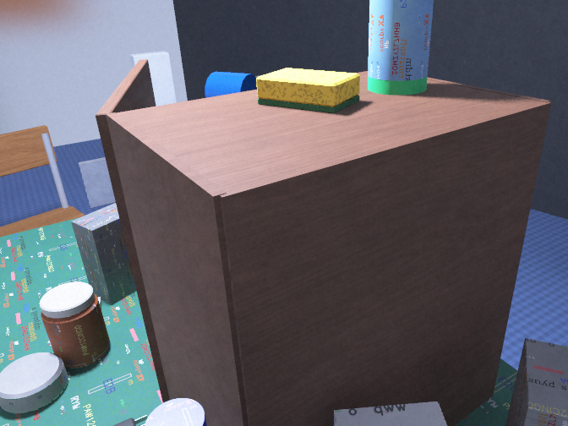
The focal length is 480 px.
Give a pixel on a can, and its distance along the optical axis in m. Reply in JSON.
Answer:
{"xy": [30, 383], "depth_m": 0.658}

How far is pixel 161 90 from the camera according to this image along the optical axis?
86.14 inches

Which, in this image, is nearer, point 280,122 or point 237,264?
point 237,264

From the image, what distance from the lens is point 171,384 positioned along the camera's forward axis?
0.603m

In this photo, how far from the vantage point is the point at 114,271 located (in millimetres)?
847

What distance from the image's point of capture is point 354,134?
0.382 meters

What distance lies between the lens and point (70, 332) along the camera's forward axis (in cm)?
69.2

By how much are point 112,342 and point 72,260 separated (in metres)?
0.305

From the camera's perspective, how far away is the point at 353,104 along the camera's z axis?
0.471 meters

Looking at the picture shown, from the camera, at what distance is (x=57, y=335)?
2.275 ft

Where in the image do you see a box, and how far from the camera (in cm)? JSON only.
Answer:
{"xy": [105, 253], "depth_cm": 82.4}

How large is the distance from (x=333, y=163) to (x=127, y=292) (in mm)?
661

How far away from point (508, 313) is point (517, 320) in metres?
1.744

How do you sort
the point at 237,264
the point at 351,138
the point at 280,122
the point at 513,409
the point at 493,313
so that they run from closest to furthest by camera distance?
the point at 237,264, the point at 351,138, the point at 280,122, the point at 513,409, the point at 493,313

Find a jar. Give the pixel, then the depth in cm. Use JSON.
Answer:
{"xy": [74, 324], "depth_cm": 68.9}

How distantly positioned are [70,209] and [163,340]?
76.57 inches

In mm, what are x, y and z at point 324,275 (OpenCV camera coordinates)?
(31, 48, 358)

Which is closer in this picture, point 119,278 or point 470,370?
point 470,370

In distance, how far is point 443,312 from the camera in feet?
1.553

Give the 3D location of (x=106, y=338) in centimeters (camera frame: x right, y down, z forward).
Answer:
(-27.0, 19.1, 74.4)

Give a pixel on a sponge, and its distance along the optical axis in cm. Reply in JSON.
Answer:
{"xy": [308, 90], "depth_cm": 44.6}
